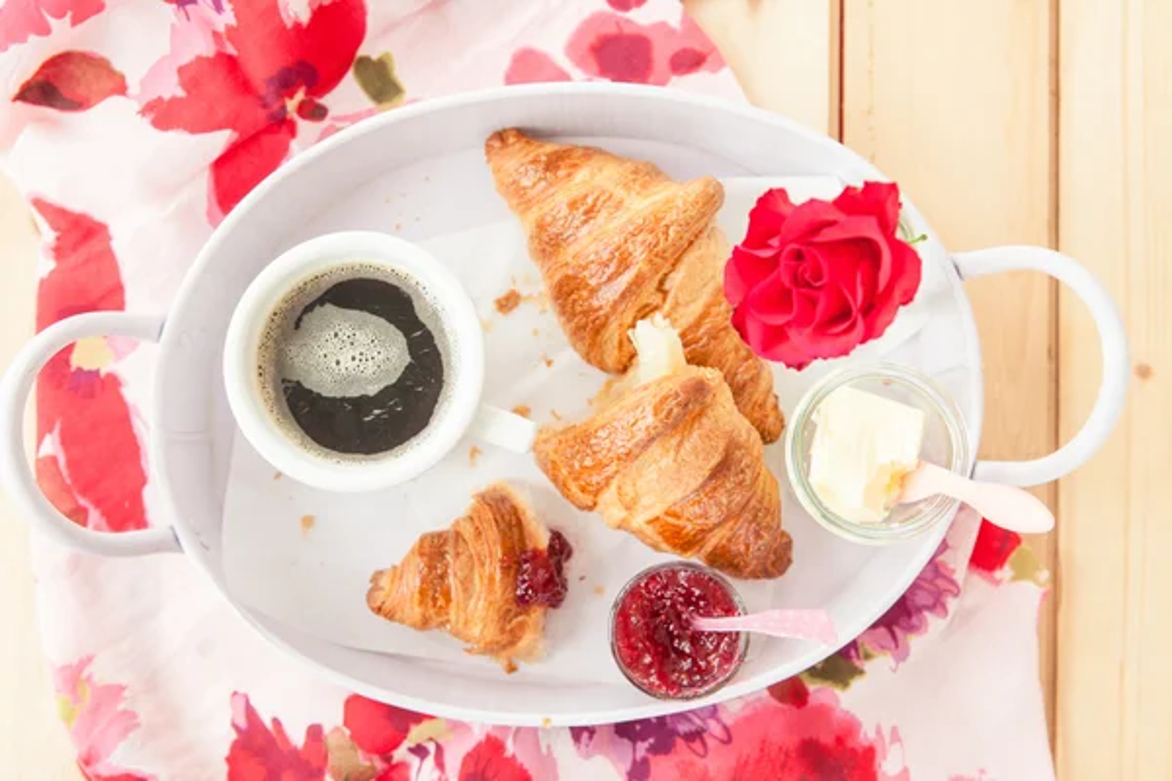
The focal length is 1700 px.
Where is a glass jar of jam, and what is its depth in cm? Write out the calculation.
Pixel: (672, 633)
Edges: (659, 565), (694, 698)
Span in pixels = √((694 − 659)² + (698 − 565)²) = 138 px
True span ≈ 5.1 cm
Depth = focal length × true span ÷ span in pixels = 1700 × 5.1 ÷ 138 = 62.8 cm
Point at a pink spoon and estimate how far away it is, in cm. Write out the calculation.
Pixel: (981, 498)
Edges: (907, 477), (1053, 520)
Span in pixels = √((1053 − 907)² + (520 − 477)²) = 152 px
True span ≈ 5.3 cm
Depth = focal length × true span ÷ span in pixels = 1700 × 5.3 ÷ 152 = 59.3 cm
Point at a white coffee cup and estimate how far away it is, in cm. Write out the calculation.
Pixel: (456, 375)
Edges: (233, 313), (534, 430)
Span in pixels = √((534 − 233)² + (430 − 313)²) = 323 px
True span ≈ 11.6 cm
Depth = focal length × true span ÷ span in pixels = 1700 × 11.6 ÷ 323 = 61.1 cm
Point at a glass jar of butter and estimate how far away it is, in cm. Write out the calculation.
Pixel: (932, 450)
Edges: (801, 502), (954, 403)
Span in pixels = √((954 − 801)² + (502 − 403)²) = 182 px
True span ≈ 6.7 cm
Depth = focal length × true span ÷ span in pixels = 1700 × 6.7 ÷ 182 = 62.6 cm
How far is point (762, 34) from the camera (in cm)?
67.1
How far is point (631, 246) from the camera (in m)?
0.618
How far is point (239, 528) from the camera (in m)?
0.654
